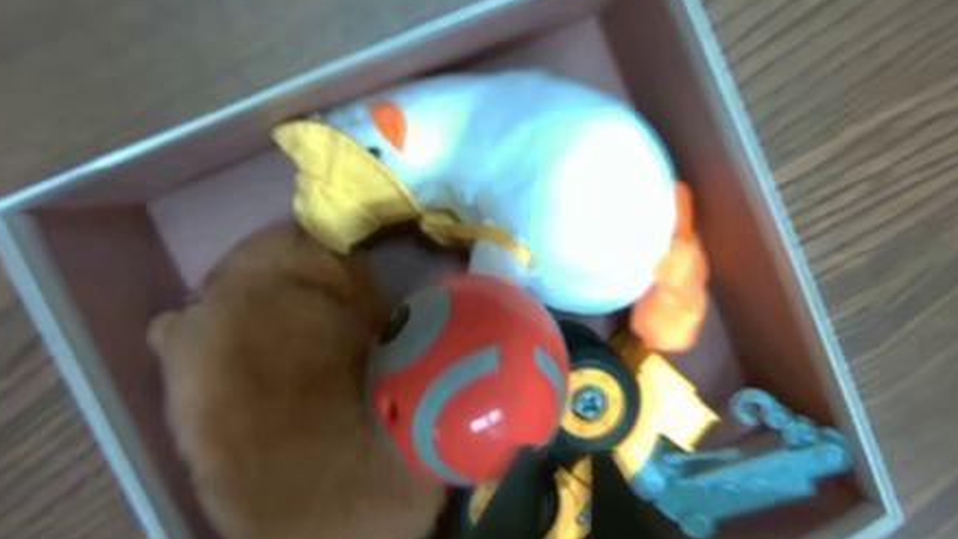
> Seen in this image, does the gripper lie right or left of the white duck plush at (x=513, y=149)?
right
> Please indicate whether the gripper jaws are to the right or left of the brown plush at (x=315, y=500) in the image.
right
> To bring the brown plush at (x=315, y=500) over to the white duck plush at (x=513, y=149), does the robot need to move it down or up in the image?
up
